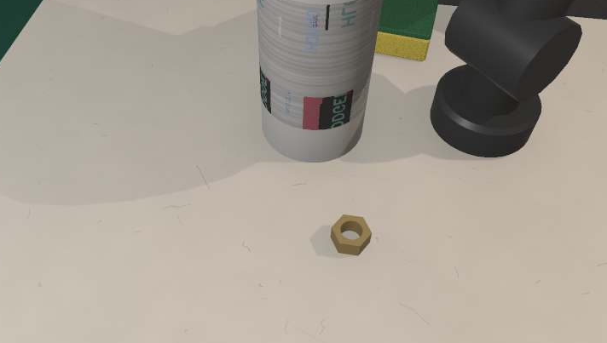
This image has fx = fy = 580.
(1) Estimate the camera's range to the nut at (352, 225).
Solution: About 44 cm.
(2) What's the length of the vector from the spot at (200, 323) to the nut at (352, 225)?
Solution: About 13 cm.
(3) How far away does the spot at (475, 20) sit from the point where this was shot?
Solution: About 43 cm.
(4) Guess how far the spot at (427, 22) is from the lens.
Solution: About 55 cm.
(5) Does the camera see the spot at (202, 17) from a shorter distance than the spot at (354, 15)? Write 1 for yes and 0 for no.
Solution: 0
